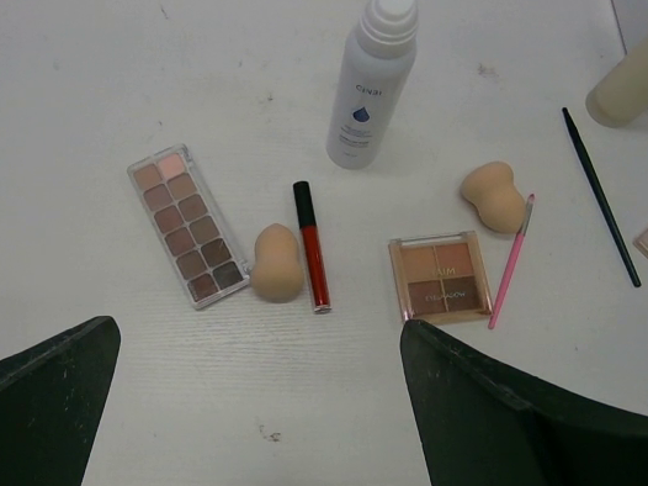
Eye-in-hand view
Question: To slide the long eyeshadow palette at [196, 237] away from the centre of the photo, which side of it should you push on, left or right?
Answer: Right.

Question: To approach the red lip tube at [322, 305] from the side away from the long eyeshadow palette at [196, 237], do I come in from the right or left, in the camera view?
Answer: Right.

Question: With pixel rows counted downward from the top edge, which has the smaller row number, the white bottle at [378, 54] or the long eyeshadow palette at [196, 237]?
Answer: The white bottle.

